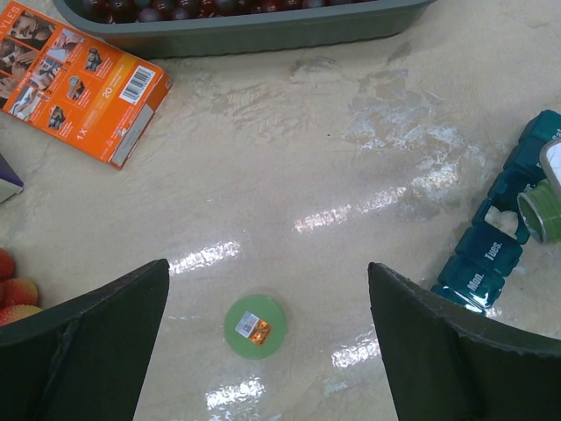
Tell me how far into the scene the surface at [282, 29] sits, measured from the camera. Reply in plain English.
The distance from the camera to the surface at [282, 29] is 28.2 centimetres.
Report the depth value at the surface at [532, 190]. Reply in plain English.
In camera coordinates, the surface at [532, 190] has a depth of 24.1 centimetres.
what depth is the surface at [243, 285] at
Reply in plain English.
The estimated depth of the surface at [243, 285] from the camera is 29.2 centimetres.
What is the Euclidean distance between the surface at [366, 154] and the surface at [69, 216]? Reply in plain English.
As the crow flies, the surface at [366, 154] to the surface at [69, 216] is 27.7 centimetres.
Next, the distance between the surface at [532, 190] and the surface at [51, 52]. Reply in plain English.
Between the surface at [532, 190] and the surface at [51, 52], the distance is 42.2 centimetres.
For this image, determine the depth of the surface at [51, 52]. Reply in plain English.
The surface at [51, 52] lies at roughly 31.3 centimetres from the camera.
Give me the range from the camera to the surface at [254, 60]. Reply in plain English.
In this image, the depth of the surface at [254, 60] is roughly 32.8 centimetres.
